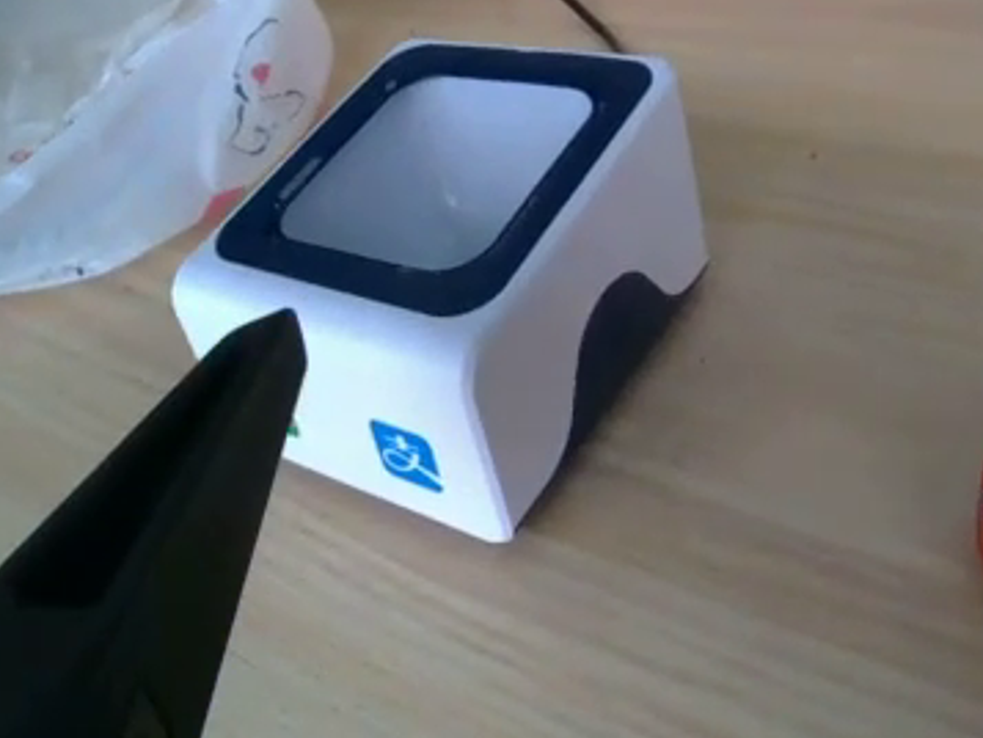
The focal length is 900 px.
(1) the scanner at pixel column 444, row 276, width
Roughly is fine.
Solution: 0.10 m
